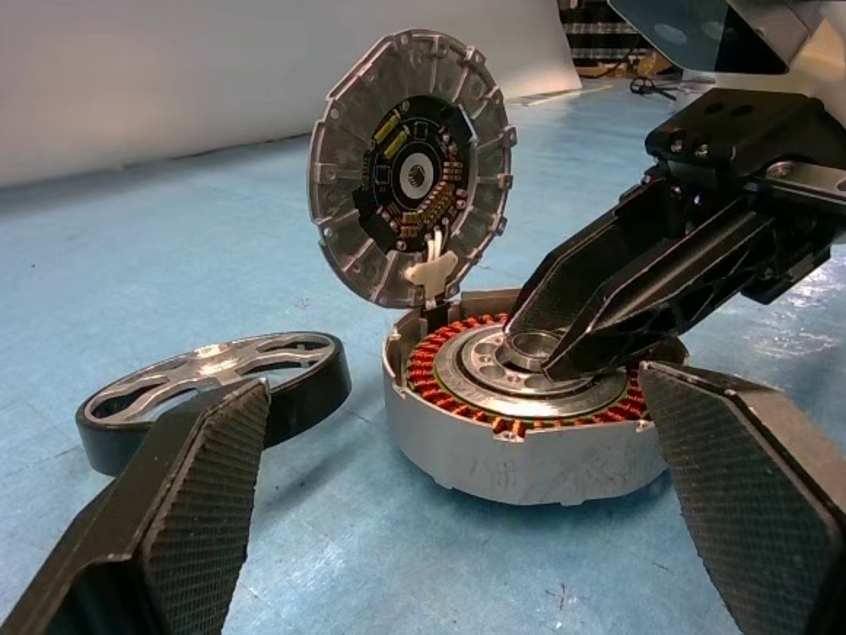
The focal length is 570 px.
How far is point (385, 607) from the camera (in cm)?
13.5
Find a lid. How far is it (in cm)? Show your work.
Position in the image: (414, 139)
Edge pixels: (396, 307), (424, 31)
Apparent size = √((424 - 396)² + (307 - 31)²) = 277 px
True size ≈ 8.8 cm
Depth = focal length · true size / apparent size = 570 · 8.8 / 277 = 18.1 cm
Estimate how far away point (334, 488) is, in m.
0.171
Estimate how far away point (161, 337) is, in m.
0.256
